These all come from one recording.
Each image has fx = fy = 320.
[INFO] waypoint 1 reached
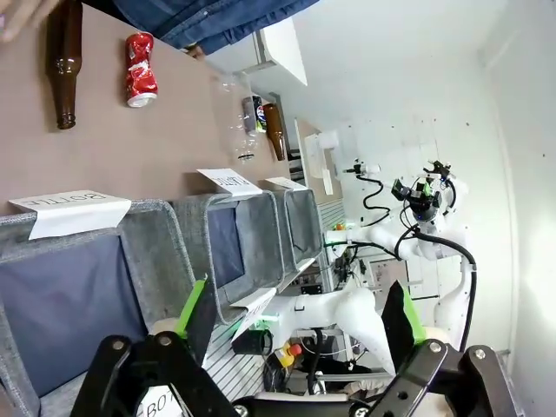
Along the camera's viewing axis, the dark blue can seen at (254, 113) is 0.936 m out.
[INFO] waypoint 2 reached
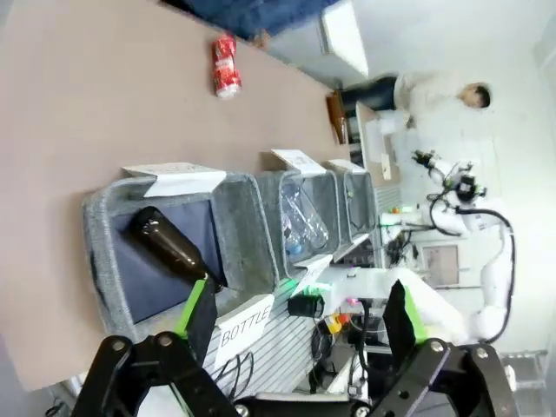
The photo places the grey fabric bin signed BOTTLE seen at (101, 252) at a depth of 0.337 m.
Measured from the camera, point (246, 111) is 0.690 m away.
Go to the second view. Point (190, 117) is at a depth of 0.547 m.
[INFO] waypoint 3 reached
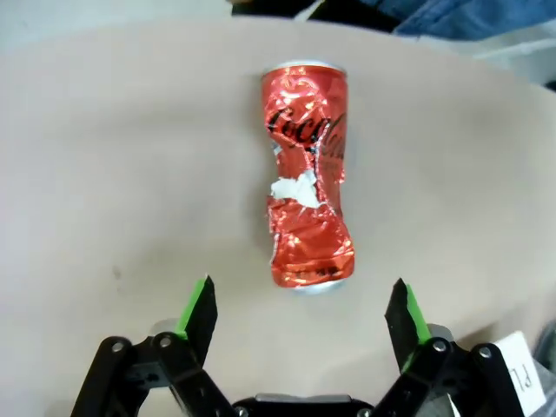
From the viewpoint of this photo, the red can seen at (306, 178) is 0.164 m away.
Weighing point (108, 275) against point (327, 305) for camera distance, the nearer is point (108, 275).
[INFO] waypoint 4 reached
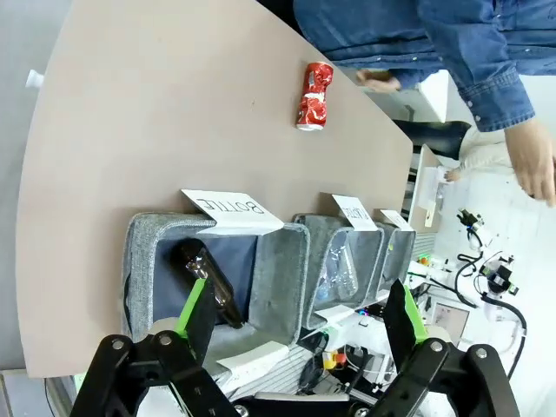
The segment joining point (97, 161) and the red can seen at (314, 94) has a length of 0.394 m.
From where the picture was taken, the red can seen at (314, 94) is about 0.554 m away.
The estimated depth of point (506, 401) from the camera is 0.064 m.
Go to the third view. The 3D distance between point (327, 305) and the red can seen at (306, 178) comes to 0.115 m.
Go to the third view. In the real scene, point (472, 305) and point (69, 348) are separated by 0.376 m, point to point.
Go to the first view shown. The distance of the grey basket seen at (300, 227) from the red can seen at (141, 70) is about 0.745 m.
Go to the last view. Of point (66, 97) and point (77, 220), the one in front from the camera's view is point (66, 97).
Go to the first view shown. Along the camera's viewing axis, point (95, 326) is 0.359 m out.
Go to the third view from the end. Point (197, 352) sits 0.114 m from the camera.
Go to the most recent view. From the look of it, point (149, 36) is 0.333 m from the camera.
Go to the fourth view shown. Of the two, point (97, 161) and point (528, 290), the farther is point (528, 290).
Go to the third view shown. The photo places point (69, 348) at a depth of 0.191 m.
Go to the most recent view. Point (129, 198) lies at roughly 0.371 m from the camera.
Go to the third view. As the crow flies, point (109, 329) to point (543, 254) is 0.481 m.
